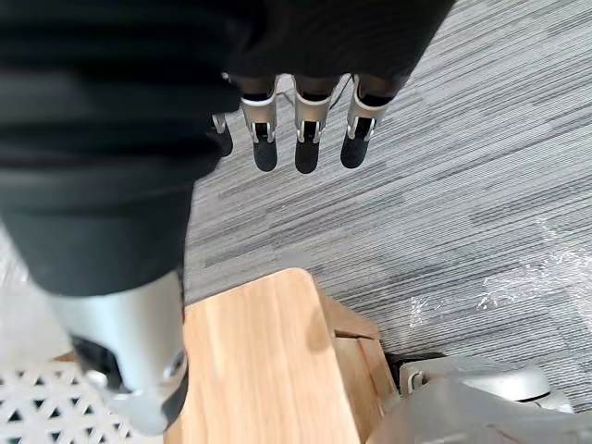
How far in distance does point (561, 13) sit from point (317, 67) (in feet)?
3.400

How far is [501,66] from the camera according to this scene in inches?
27.23

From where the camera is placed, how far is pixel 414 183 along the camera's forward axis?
2.265 ft

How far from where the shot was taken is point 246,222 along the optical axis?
0.827 m

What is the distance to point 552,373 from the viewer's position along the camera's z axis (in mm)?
514

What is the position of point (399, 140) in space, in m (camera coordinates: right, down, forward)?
(0.291, -0.245, 0.736)

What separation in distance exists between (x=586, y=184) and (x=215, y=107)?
2.697 feet

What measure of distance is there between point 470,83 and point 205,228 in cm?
82.4

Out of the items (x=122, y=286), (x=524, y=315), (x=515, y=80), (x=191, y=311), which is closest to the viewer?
(x=122, y=286)

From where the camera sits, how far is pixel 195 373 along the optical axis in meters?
0.212

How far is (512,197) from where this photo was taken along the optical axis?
611mm

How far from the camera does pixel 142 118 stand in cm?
4.4

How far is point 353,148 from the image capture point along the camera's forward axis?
0.164m

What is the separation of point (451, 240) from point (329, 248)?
277mm

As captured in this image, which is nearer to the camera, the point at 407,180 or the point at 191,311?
the point at 191,311

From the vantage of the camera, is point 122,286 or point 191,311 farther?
point 191,311

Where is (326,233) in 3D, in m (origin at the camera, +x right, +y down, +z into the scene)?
(0.101, 0.002, 0.733)

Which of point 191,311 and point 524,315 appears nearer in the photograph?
point 191,311

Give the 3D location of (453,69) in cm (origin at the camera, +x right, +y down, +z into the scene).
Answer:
(43.6, -43.1, 73.5)

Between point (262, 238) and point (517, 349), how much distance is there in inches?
24.33

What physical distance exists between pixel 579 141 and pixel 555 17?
0.354 meters

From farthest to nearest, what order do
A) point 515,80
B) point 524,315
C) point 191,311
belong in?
1. point 515,80
2. point 524,315
3. point 191,311

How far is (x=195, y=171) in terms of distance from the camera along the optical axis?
2.04 inches
